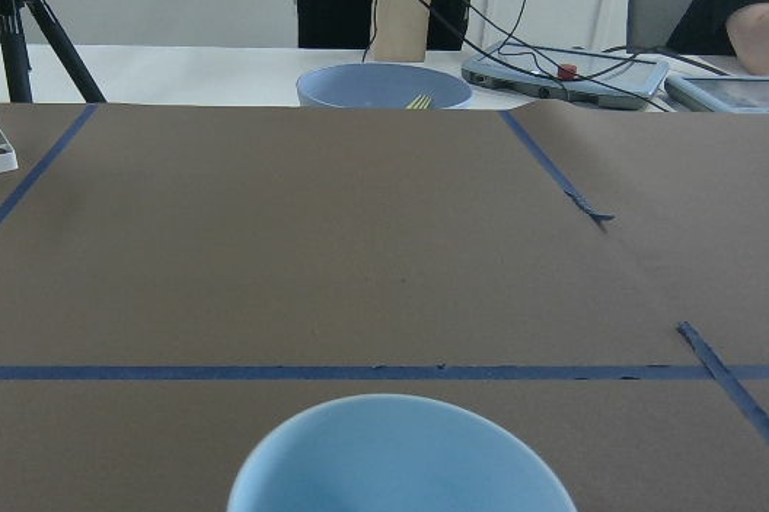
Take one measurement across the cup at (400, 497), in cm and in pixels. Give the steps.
Physical size: about 7.6 cm
Opposite edges: (230, 497), (570, 497)
Size in pixels = 570 - 230 = 340 px
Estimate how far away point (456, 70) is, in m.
1.172
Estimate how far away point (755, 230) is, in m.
0.459
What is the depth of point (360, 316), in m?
0.360
